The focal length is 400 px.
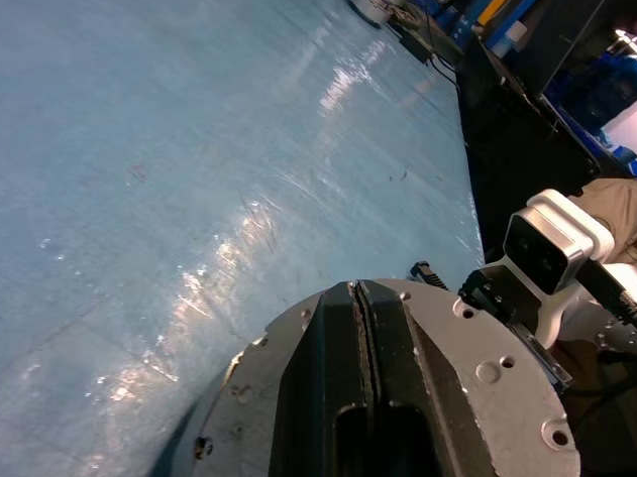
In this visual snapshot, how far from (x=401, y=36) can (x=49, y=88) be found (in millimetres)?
750

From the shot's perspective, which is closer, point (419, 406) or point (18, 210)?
point (419, 406)

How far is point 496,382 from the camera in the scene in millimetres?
99

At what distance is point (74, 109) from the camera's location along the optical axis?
0.632ft

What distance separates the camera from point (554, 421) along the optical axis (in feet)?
0.29

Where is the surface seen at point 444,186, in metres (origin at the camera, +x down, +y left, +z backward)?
(-0.059, -0.142, -0.450)

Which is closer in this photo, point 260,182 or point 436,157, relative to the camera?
point 260,182

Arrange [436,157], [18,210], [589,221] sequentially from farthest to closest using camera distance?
[436,157]
[589,221]
[18,210]

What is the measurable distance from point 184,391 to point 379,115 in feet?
1.24

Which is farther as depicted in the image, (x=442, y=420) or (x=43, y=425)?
(x=43, y=425)

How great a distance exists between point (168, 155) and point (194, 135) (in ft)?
0.10

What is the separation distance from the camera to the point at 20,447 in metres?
0.11

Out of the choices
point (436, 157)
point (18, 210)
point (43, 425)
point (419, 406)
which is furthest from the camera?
point (436, 157)

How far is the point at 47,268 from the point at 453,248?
0.32m

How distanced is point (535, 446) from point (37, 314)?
0.15 m

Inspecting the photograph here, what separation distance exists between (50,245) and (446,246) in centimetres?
30.6

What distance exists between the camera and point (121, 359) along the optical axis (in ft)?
0.47

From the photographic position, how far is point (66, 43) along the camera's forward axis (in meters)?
0.21

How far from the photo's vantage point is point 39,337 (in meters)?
0.13

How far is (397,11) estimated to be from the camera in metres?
0.77

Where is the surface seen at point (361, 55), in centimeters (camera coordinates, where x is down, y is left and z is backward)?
(-25.0, -5.9, -54.2)

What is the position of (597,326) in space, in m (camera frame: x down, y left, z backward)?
(0.060, -0.189, -0.268)

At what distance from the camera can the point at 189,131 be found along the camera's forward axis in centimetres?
23.5
